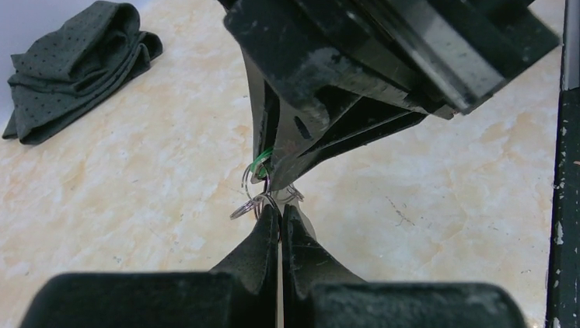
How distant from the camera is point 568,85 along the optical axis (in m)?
0.296

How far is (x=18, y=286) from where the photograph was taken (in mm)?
303

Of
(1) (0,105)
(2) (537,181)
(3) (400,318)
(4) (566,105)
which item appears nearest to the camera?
(3) (400,318)

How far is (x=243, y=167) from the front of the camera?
1.083 feet

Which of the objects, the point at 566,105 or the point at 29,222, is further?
the point at 29,222

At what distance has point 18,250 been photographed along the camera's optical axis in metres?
0.333

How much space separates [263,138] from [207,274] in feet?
0.331

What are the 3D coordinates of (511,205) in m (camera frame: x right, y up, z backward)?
(0.159, -0.030, -0.242)

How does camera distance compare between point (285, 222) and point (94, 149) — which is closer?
point (285, 222)

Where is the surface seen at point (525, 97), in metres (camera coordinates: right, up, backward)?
(0.209, 0.059, -0.302)

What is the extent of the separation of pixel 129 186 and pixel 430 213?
29.5 centimetres

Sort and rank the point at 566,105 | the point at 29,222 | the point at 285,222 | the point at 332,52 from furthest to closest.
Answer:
1. the point at 29,222
2. the point at 566,105
3. the point at 285,222
4. the point at 332,52

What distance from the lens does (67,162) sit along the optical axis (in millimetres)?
408

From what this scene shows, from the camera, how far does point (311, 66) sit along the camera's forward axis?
0.054 m

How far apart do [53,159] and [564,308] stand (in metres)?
0.524

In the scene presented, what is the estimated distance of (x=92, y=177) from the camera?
378 millimetres

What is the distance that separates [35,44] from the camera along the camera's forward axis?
0.510m

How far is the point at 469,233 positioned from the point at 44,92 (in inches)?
22.98

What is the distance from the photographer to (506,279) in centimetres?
21.3

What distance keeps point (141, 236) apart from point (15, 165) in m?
0.269

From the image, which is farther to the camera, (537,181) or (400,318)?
(537,181)

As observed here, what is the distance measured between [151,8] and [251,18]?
0.744 metres

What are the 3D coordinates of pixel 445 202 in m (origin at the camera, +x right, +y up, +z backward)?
(0.118, -0.029, -0.256)
